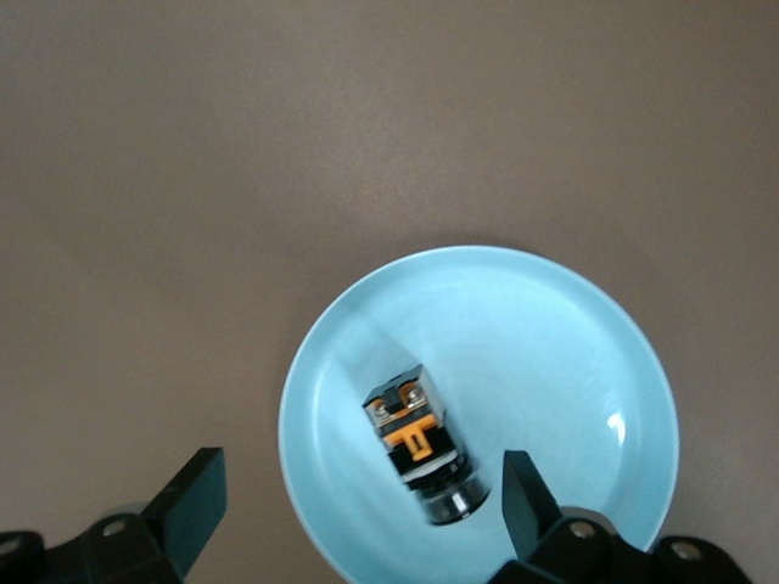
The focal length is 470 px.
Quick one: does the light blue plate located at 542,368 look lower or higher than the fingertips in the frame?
higher

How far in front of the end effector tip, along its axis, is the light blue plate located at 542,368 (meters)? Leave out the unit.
0.069

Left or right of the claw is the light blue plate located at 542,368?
right

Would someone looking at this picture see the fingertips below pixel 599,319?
yes

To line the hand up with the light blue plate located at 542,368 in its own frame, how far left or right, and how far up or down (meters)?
right: 0.083; up: 0.022

